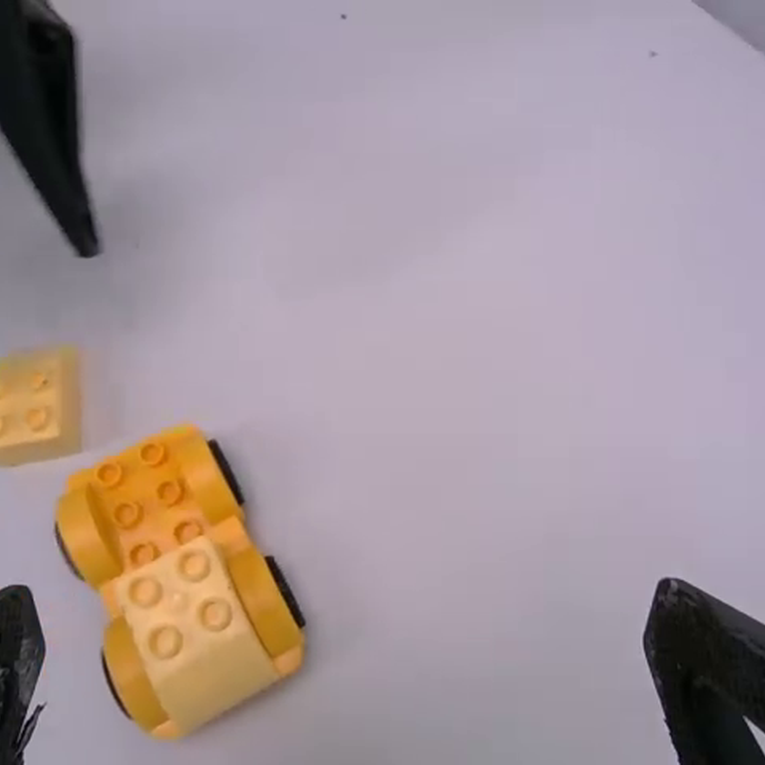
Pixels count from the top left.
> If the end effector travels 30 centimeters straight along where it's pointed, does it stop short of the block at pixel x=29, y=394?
No.
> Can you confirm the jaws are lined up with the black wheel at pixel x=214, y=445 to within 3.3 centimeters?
No.
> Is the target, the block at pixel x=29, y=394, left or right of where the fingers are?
Left.
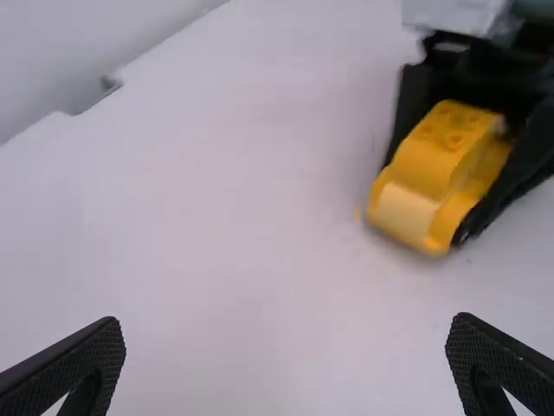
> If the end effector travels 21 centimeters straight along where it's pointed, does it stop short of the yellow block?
No.
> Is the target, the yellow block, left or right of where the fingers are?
Right.
